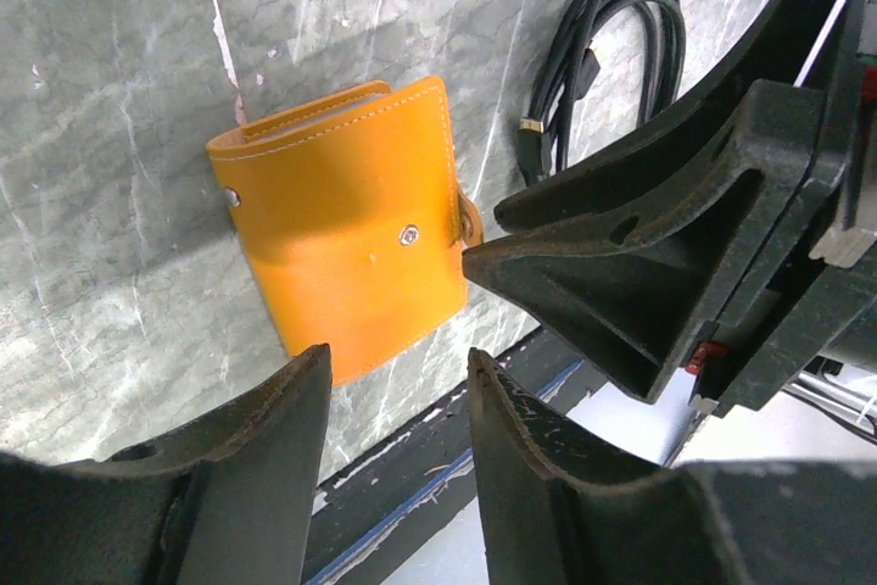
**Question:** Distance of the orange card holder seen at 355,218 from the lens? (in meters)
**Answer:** About 0.175 m.

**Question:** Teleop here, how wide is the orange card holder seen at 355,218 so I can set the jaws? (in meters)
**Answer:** About 0.080 m.

